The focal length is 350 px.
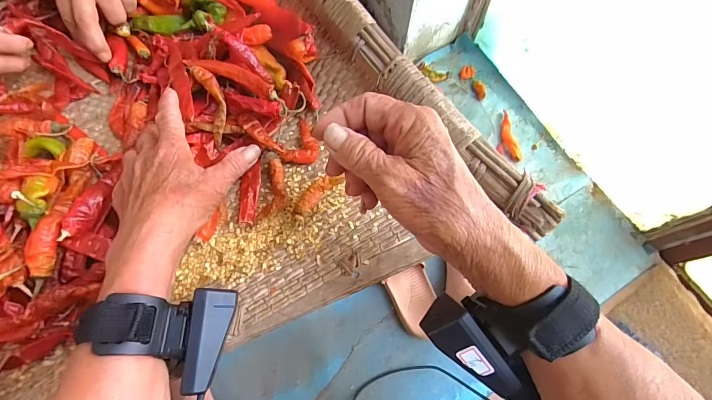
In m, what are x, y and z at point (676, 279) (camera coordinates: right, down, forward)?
(0.662, 0.164, 0.732)

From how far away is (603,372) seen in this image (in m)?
0.191

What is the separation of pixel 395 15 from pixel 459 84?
0.778 ft

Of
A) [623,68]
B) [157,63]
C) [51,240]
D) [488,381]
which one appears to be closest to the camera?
[488,381]

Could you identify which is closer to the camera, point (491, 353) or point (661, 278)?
point (491, 353)

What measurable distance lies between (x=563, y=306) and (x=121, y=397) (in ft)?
0.816

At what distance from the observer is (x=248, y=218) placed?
33.3 centimetres

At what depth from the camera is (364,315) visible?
678mm

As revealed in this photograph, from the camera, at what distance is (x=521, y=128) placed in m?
0.875

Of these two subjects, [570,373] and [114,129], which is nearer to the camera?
[570,373]

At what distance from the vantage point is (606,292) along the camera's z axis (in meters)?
0.733

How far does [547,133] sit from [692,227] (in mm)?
337

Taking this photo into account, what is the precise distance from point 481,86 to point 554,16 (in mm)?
269

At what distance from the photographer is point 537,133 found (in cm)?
86.7

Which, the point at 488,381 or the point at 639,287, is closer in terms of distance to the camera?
the point at 488,381

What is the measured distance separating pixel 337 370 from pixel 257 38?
1.827ft

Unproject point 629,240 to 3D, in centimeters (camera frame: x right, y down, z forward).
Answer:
(59.3, 8.8, 76.7)

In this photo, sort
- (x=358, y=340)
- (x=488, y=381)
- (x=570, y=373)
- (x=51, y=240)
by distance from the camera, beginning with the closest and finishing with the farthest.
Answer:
(x=570, y=373) < (x=488, y=381) < (x=51, y=240) < (x=358, y=340)

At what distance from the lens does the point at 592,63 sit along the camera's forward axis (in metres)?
0.870

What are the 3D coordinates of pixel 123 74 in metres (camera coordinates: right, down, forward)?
(-0.255, -0.138, 0.389)

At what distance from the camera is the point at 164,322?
23.7 cm

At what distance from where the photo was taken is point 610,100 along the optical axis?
842 millimetres

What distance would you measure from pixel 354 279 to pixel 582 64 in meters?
0.916
